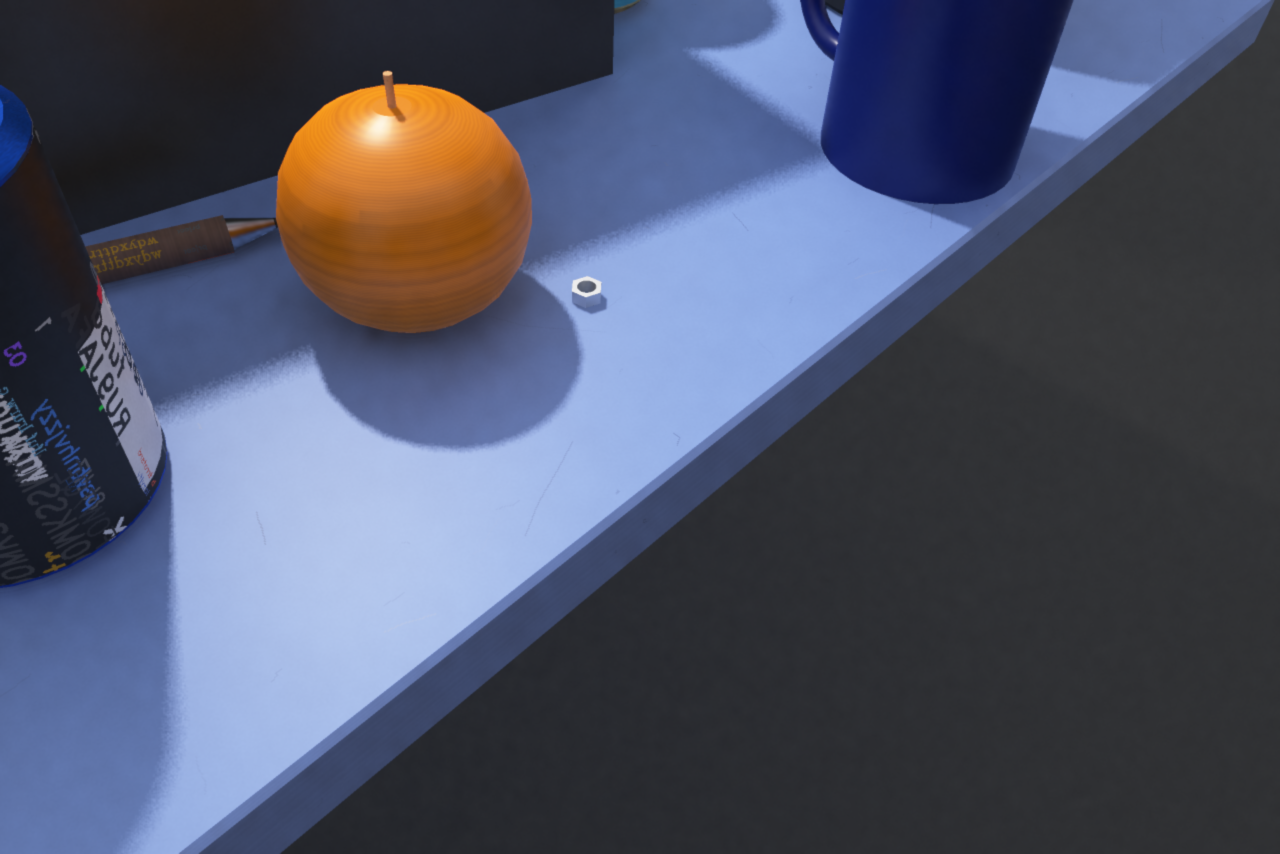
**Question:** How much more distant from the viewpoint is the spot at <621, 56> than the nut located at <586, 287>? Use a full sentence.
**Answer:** Along the optical axis, the spot at <621, 56> is offset behind the nut located at <586, 287> by 117 millimeters.

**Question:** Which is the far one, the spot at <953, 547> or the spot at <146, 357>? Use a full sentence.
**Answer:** Of the spot at <953, 547> and the spot at <146, 357>, the camera is farther from the spot at <953, 547>.

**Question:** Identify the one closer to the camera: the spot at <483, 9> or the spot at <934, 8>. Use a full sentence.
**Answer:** The nearer to the camera, of the spot at <483, 9> and the spot at <934, 8>, is the spot at <934, 8>.

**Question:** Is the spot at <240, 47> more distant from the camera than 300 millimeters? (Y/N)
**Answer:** Y

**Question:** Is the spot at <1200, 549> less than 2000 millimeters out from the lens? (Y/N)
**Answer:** Y

